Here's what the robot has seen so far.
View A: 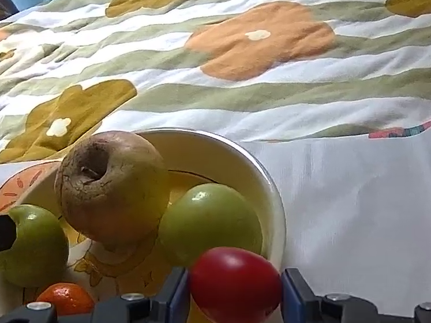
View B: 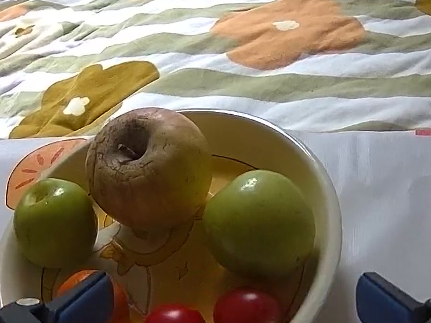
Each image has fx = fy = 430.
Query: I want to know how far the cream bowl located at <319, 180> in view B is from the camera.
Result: Around 0.229 metres.
